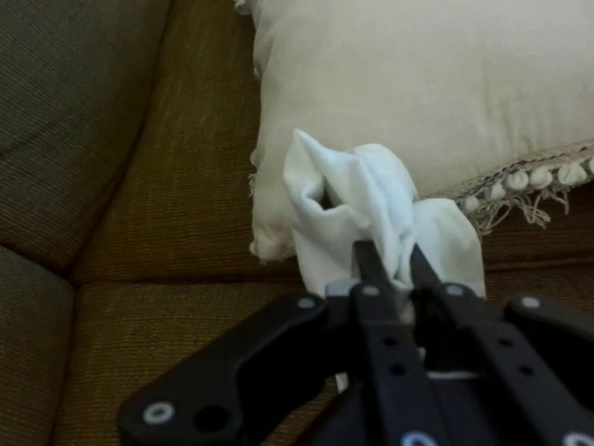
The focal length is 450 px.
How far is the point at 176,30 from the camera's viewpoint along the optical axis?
60.8cm

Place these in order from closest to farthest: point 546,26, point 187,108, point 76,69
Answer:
point 546,26
point 76,69
point 187,108

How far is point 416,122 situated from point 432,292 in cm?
19.8

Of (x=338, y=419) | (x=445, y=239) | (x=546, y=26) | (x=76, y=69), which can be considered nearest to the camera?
(x=338, y=419)

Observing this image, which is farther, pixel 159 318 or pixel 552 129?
pixel 159 318

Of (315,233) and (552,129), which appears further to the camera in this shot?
(552,129)

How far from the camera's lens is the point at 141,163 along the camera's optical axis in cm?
47.8

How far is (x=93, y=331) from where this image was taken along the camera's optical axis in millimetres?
387

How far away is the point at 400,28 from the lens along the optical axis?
315 millimetres

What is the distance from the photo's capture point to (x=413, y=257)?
0.15m

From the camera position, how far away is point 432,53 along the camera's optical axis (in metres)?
0.30

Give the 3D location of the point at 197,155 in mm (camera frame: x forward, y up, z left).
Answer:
(462, 69, 101)

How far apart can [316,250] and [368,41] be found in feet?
0.66

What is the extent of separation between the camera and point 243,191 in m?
0.41

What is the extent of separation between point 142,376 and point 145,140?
25.8 centimetres

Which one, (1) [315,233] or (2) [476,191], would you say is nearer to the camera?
(1) [315,233]

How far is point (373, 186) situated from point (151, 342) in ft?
0.89

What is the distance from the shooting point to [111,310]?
395 mm

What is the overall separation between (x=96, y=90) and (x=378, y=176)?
0.38 meters

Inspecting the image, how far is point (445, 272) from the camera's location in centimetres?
16.5

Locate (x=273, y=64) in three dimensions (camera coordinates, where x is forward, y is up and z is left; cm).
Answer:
(37.0, 12.9, 1.9)

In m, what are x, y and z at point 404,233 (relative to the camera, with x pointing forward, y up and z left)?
(0.162, -0.004, -0.039)

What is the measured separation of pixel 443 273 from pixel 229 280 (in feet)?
0.84
